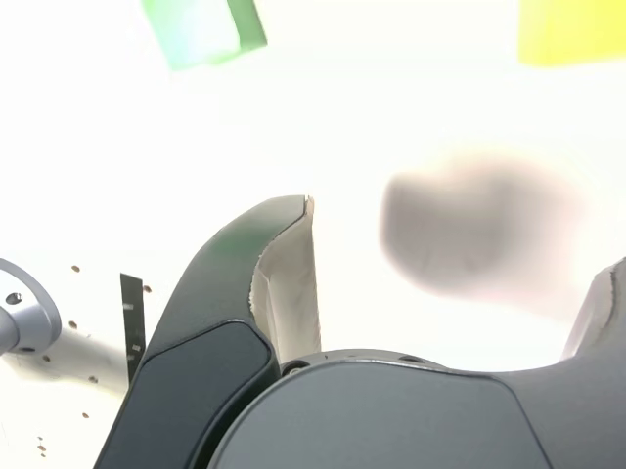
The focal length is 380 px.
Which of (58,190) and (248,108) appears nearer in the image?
(248,108)

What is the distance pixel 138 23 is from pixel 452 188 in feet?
0.668

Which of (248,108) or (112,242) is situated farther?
(112,242)

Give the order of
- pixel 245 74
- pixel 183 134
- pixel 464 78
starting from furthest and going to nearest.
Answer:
pixel 183 134
pixel 245 74
pixel 464 78

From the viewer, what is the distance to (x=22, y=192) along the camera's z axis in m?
0.289

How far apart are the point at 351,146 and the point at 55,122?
20.1 centimetres

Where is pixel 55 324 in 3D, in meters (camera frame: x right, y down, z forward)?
(-0.232, 0.082, 0.344)

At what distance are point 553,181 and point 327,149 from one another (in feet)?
0.417

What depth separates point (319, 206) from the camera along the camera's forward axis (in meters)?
0.245

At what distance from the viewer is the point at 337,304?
27.6 cm

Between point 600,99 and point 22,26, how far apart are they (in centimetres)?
32.7

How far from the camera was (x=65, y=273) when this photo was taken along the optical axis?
31.9cm

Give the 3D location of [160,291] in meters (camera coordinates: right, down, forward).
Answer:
(-0.120, 0.046, 0.306)

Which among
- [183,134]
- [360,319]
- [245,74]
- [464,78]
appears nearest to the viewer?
[464,78]

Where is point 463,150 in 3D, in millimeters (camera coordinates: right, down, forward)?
(85, -47, 211)

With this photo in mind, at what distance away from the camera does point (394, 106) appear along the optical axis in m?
0.208

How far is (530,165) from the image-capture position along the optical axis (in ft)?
0.681

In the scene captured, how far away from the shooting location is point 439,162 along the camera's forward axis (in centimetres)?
21.7

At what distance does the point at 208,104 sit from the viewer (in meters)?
0.229

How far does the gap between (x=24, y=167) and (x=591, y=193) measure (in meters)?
0.372

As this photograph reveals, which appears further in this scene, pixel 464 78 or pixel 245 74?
pixel 245 74

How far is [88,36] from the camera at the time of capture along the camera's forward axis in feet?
0.738

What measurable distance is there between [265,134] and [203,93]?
4.3cm
